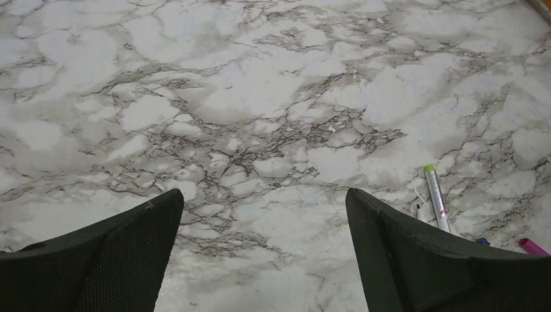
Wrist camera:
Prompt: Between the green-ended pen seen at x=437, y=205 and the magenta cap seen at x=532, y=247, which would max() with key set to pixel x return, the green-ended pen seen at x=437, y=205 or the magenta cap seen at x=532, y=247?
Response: The magenta cap

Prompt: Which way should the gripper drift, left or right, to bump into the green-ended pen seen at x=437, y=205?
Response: Right

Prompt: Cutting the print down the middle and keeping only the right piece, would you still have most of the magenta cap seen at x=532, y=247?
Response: Yes

